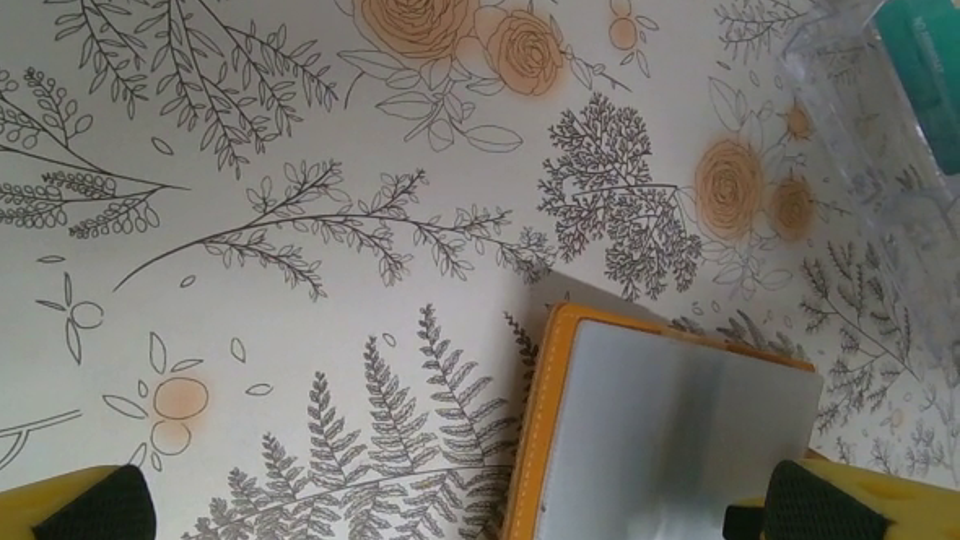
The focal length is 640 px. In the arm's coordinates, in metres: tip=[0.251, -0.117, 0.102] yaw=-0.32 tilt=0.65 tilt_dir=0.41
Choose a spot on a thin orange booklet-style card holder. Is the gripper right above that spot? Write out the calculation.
Thin orange booklet-style card holder: pixel (658, 423)
Going straight down, the gripper lands at: (291, 379)
Offset right in the picture ≈ 0.126 m
Offset up in the picture ≈ -0.029 m
Picture right, in the arm's axes = (cos(yaw), sin(yaw)) = (cos(-0.32), sin(-0.32)) = (0.949, -0.315)
Picture up, in the arm's axes = (-sin(yaw), cos(yaw)) = (0.315, 0.949)
Move = offset right × picture right + offset up × picture up = 0.126 × (0.949, -0.315) + (-0.029) × (0.315, 0.949) = (0.110, -0.067) m
New position = tip + move = (0.251, -0.117) + (0.110, -0.067) = (0.361, -0.184) m
Distance to move = √(0.110² + (-0.067)²) = 0.129 m
Lined up (within 0.02 m)? 0.129 ≥ 0.02, so no
